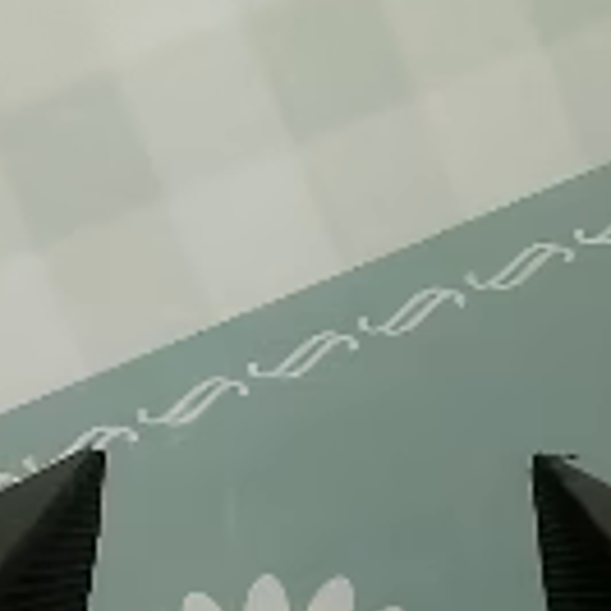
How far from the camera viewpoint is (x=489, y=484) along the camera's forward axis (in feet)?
1.08

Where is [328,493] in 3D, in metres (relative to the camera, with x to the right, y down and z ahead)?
(0.007, 0.055, 0.324)

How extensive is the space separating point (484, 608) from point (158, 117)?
174 millimetres

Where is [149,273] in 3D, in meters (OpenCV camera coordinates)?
(-0.044, -0.009, 0.313)

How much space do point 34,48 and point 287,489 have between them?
0.14 metres

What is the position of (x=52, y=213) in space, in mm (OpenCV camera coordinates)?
(-70, -26, 309)

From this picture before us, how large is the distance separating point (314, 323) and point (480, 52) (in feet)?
0.30

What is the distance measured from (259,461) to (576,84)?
0.469 ft

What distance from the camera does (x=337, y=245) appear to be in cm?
31.7

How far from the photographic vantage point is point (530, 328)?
12.78 inches

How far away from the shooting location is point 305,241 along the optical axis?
12.46 inches

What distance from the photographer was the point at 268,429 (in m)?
0.32

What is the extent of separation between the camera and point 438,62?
31.5cm

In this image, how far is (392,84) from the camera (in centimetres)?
31.4

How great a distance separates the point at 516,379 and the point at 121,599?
0.435 ft

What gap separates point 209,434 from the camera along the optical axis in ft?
1.05

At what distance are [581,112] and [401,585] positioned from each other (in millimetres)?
149

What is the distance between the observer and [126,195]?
0.31 m
